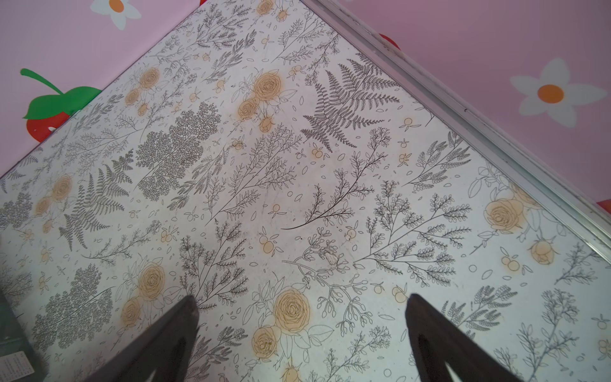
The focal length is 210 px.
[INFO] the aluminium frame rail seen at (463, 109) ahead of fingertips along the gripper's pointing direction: 0.229 m.
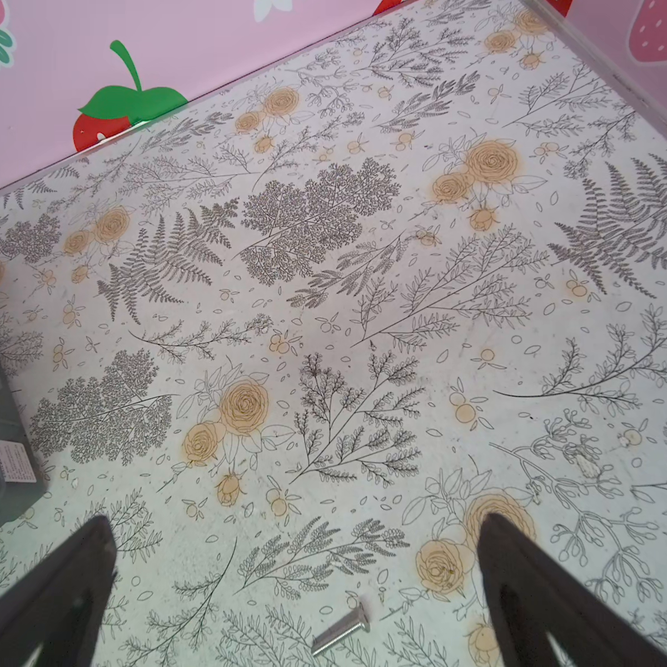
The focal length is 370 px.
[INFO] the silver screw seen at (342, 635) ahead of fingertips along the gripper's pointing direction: 0.058 m.
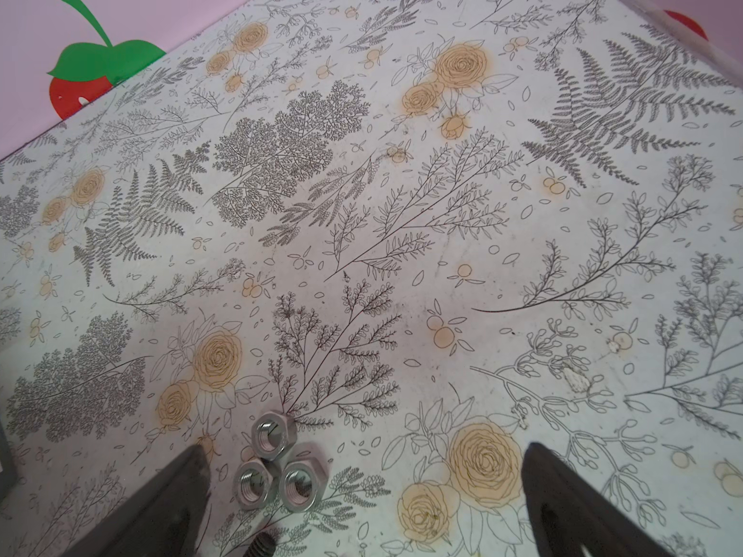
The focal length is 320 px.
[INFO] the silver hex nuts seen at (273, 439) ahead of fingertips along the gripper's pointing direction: 0.075 m.
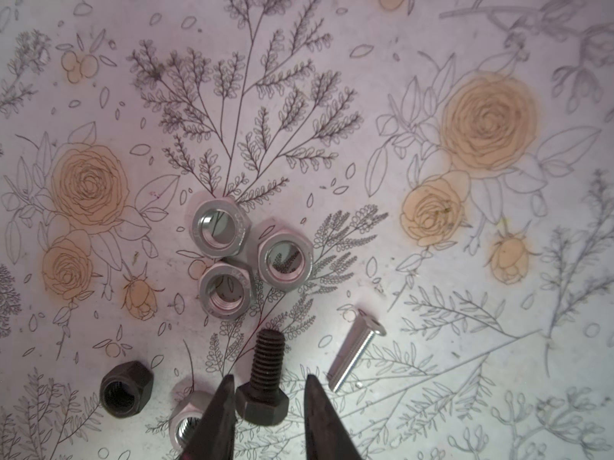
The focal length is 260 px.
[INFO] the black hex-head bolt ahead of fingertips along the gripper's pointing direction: 0.015 m.
